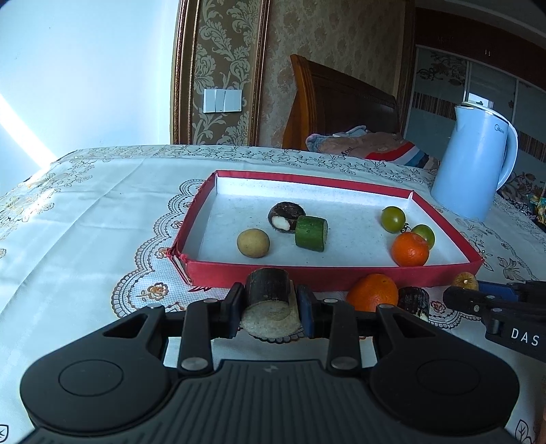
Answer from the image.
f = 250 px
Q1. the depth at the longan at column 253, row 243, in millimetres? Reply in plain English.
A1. Looking through the camera, the longan at column 253, row 243 is about 230 mm away.

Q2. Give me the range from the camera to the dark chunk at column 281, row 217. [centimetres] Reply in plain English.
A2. From where the picture was taken, the dark chunk at column 281, row 217 is about 27.5 cm away.

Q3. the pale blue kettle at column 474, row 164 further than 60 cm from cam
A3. no

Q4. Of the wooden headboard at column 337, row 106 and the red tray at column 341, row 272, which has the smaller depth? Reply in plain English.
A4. The nearer to the camera, of the wooden headboard at column 337, row 106 and the red tray at column 341, row 272, is the red tray.

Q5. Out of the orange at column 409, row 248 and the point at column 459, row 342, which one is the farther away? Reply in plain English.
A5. Of the orange at column 409, row 248 and the point at column 459, row 342, the camera is farther from the orange at column 409, row 248.

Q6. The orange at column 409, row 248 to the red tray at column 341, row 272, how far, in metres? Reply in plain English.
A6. The vector from the orange at column 409, row 248 to the red tray at column 341, row 272 has a length of 0.097 m.

